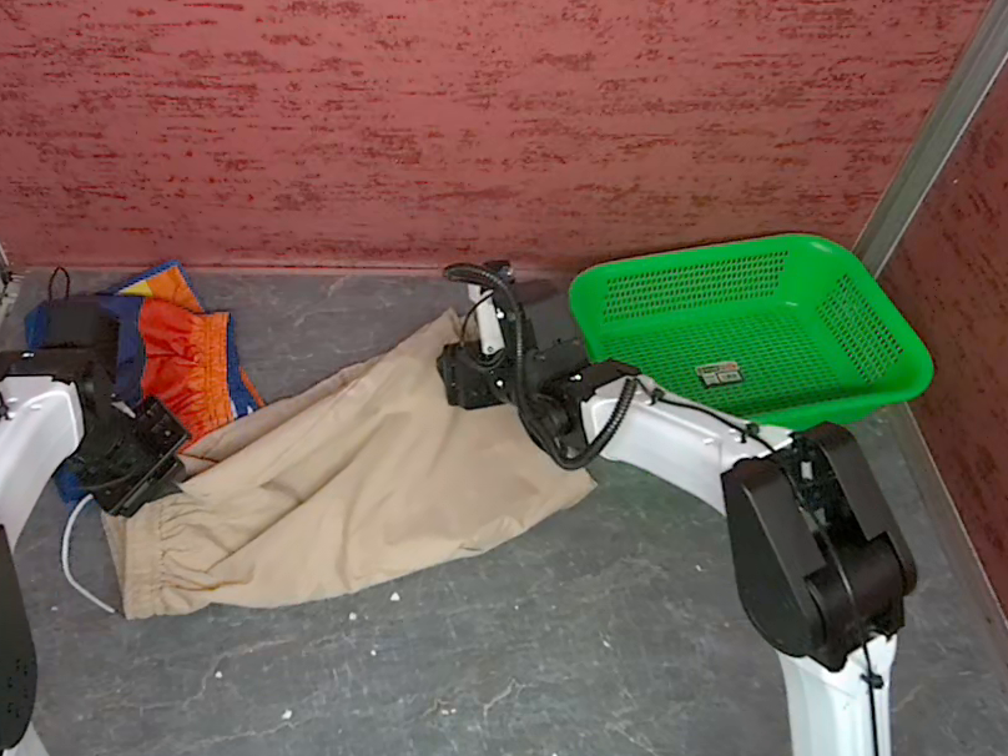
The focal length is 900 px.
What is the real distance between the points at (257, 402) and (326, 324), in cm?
16.3
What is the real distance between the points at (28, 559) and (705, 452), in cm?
70.7
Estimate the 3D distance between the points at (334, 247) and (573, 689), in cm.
64.9
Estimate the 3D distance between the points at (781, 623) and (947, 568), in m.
0.565
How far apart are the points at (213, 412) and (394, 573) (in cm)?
27.6
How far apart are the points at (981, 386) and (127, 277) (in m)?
1.059
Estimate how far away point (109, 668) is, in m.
0.894
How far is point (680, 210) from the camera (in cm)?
118.5
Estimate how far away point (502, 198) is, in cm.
117.3
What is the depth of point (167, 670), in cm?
89.0
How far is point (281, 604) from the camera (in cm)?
91.1
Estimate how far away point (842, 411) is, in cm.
94.0
